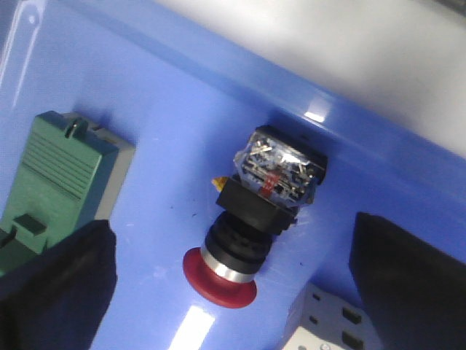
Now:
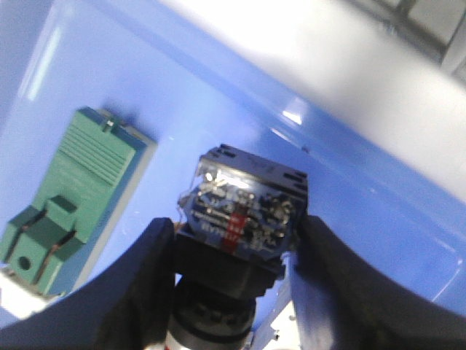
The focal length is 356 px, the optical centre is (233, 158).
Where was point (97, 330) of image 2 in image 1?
on the gripper
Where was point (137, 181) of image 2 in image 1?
[117, 193]
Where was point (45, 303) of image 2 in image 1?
hidden
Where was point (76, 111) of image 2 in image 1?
[37, 116]
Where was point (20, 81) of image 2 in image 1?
out of view
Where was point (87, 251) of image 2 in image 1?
hidden
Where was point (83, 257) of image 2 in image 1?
hidden
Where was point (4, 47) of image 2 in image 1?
out of view
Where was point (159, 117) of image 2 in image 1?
[134, 118]
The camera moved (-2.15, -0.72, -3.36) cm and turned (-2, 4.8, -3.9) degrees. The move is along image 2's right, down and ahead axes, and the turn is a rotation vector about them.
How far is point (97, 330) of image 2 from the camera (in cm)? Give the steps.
In image 1: it moves with the camera, so can't triangulate
Estimated depth ≈ 6.0 cm
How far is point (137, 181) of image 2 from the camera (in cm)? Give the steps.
In image 1: (117, 193)
Lens distortion: small
Without the rotation = (117, 193) rotated by (2, -4.8, 3.9) degrees = (82, 172)
Parallax in x = 82 − 137 = -55 px
Pixels from centre = 82 − 233 = -151 px
Depth = (focal length × move right − pixels from centre × move ahead) ÷ parallax = (356 × (-2.15) − (-151) × (-3.36)) ÷ (-55) = (-765.4 − 507.36) ÷ (-55) = -1272.76 ÷ (-55) = 23.1 cm
